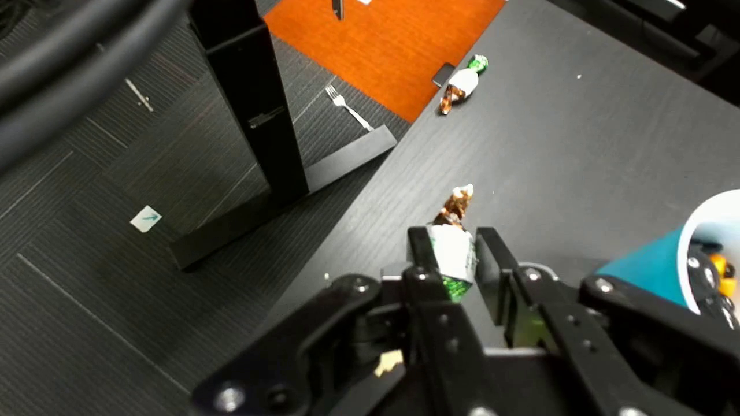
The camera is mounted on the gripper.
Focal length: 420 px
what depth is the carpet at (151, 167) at 112.6 centimetres
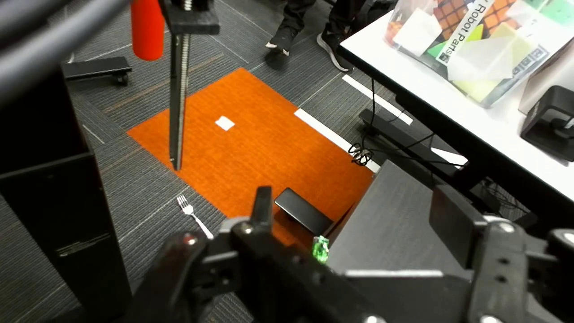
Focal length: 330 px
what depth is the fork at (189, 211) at 101.6 centimetres
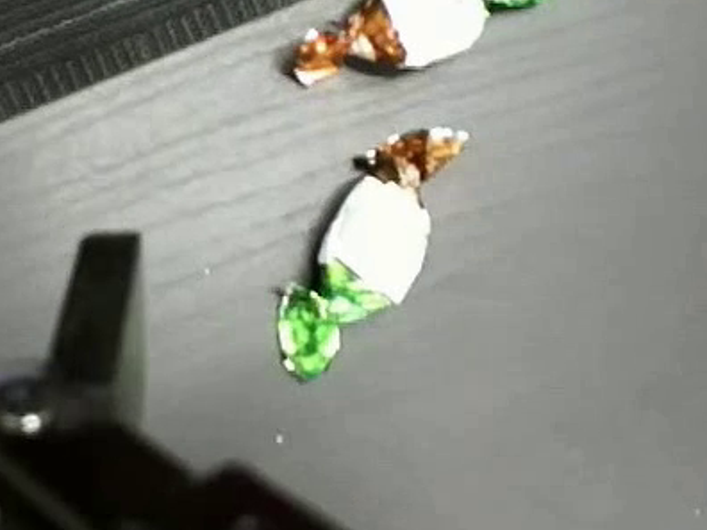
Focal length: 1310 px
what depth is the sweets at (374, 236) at 28.4 centimetres
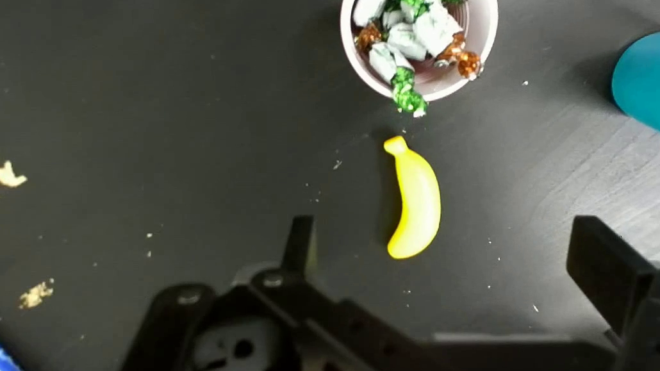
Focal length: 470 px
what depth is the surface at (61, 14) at 31.0 centimetres
